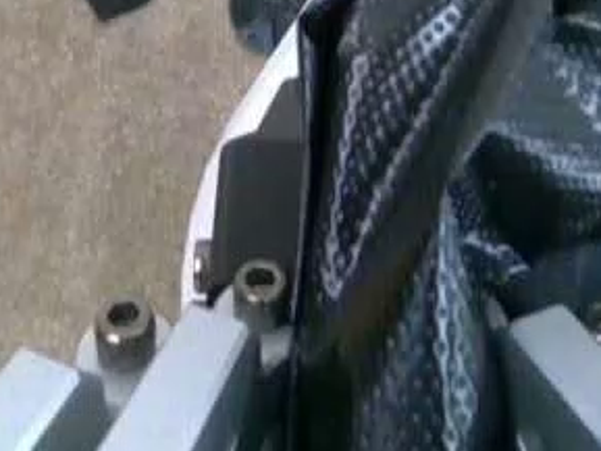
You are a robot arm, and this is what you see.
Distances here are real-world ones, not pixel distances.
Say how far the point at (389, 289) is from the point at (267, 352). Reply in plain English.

Estimated: 20mm.

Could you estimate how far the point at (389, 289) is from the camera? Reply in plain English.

Its depth is about 83mm.

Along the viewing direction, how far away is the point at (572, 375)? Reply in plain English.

The depth is 81mm.

